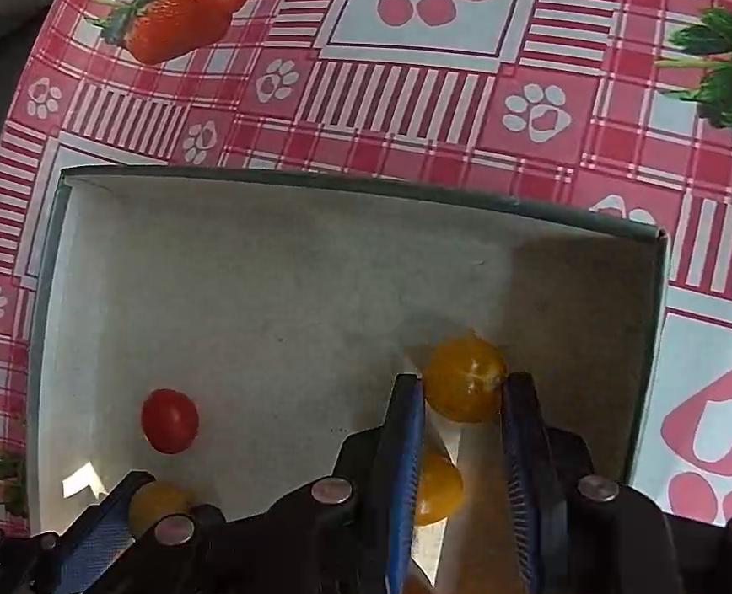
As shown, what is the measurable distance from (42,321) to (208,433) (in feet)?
0.282

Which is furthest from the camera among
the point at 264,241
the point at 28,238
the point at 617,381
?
the point at 28,238

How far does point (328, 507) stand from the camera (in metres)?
0.077

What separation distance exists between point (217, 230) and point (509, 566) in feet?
0.455

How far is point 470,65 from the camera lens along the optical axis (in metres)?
0.144

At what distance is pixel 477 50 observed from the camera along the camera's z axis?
0.143 m

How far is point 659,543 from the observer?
0.192 ft

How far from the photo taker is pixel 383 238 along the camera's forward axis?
0.143 metres

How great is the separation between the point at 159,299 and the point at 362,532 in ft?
0.463

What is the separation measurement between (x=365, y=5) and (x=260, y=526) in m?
0.167

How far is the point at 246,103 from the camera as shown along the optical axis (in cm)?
18.5

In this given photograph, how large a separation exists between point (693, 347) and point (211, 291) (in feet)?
0.488

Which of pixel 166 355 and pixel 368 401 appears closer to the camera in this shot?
pixel 368 401

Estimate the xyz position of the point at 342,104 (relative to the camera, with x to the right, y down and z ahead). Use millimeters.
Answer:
(-9, -63, 164)

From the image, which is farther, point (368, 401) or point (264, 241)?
point (264, 241)

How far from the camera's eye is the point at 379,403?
0.142m

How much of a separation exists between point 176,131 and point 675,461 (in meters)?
0.214

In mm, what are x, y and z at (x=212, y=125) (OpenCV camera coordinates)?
(-63, -66, 193)

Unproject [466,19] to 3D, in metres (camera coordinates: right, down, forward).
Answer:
(0.029, -0.088, 0.146)

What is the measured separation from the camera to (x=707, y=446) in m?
0.103

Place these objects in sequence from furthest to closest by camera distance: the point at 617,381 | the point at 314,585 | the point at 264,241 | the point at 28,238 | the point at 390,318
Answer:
the point at 28,238 > the point at 264,241 > the point at 390,318 > the point at 617,381 > the point at 314,585

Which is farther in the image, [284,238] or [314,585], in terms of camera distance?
[284,238]

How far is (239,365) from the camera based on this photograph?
0.166 m
